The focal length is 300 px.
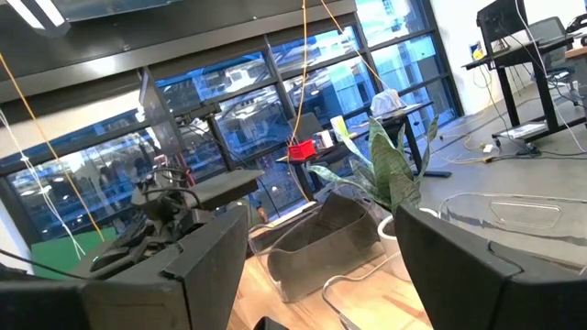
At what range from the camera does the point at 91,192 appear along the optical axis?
10.679 ft

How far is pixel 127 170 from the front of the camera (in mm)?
3350

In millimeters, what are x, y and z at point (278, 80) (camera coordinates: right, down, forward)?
(-270, -1093, 3783)

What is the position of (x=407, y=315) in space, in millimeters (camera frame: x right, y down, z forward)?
(141, 196, 384)

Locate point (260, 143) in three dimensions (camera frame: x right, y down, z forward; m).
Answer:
(-0.488, -0.283, 3.759)

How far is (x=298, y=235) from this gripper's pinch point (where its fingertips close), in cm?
41.1

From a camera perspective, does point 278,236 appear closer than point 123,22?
Yes

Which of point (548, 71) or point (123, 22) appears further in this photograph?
point (123, 22)

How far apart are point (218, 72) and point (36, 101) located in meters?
1.835

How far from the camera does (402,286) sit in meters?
0.444

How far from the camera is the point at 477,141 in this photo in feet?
11.906

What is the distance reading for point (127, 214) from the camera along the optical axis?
335.9 centimetres

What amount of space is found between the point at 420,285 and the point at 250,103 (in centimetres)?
376.0

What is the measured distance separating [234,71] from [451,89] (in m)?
3.430

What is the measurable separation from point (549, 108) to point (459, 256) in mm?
3553

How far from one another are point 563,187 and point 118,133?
4046 millimetres

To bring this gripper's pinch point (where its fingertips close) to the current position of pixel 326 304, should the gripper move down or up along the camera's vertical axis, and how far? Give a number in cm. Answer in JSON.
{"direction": "down", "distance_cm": 20.4}

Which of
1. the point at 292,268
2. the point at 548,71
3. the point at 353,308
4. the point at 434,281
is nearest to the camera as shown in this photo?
the point at 434,281

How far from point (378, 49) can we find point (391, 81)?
0.496 meters

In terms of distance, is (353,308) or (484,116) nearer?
(353,308)

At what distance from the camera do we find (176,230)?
580mm

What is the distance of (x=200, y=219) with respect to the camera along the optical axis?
57.3 centimetres

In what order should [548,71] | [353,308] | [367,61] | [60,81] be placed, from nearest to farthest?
[353,308]
[548,71]
[60,81]
[367,61]

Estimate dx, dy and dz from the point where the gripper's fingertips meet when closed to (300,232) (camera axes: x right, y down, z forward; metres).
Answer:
(-0.009, 0.096, 0.399)

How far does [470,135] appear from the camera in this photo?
13.104 feet

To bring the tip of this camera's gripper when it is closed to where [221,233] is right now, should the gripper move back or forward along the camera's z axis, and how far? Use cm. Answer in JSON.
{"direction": "back", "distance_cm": 3.0}

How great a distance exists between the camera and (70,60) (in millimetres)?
2936
